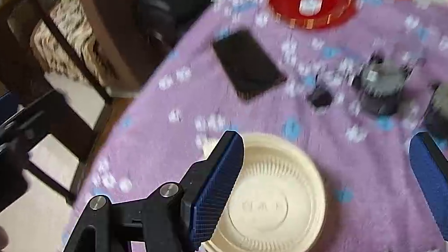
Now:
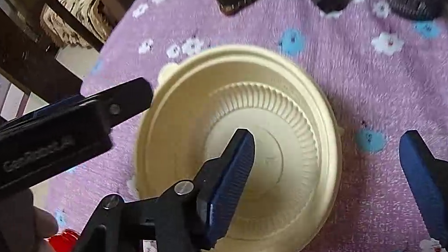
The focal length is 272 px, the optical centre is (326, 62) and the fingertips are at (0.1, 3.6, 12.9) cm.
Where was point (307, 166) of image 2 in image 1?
[303, 209]
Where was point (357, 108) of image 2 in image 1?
[335, 175]
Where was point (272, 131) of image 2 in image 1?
[279, 187]
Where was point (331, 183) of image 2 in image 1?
[319, 218]
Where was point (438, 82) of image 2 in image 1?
[388, 160]
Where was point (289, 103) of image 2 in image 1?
[293, 171]
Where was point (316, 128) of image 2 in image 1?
[309, 184]
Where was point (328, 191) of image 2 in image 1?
[316, 223]
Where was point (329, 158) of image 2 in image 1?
[318, 202]
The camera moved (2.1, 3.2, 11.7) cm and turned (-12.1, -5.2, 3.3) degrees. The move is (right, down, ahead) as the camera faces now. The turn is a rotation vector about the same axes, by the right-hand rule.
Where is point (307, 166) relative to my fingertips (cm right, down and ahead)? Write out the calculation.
Match in image 1: (303, 209)
Lens distortion: noticeable, but triangulation still works here
Without the rotation = (303, 209) rotated by (12.1, 5.2, -3.3) degrees = (335, 142)
Disparity in x = 335 - 307 = 28 px
Pixels from centre = 335 - 326 = 9 px
Depth = (focal length * move right - pixels from centre * move ahead) / disparity = (272 * 2.1 - 9 * 11.7) / 28 = (571.2 - 105.3) / 28 = 465.9 / 28 = 16.6 cm
Right of the camera ≈ -1.2 cm
Down from the camera ≈ 6.8 cm
Offset = (right, down, depth) - fingertips = (-1.2, 6.8, 16.6) - (0.1, 3.6, 12.9) = (-1.3, 3.2, 3.7) cm
Between the fingers? no
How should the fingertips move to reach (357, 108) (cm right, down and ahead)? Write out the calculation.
Match in image 1: (335, 175)
Lens distortion: small
Without the rotation = (335, 175) rotated by (12.1, 5.2, -3.3) degrees = (363, 111)
Disparity in x = 363 - 357 = 6 px, too small to triangulate
Depth ≈ 19.9 cm
Right of the camera = (x - centre x) * depth / focal length = (357 - 326) * 19.9 / 272 = 2.3 cm
Down from the camera = (y - centre y) * depth / focal length = (108 - 62) * 19.9 / 272 = 3.4 cm
Offset = (right, down, depth) - fingertips = (2.3, 3.4, 19.9) - (0.1, 3.6, 12.9) = (2.2, -0.2, 7.0) cm
Between the fingers? no
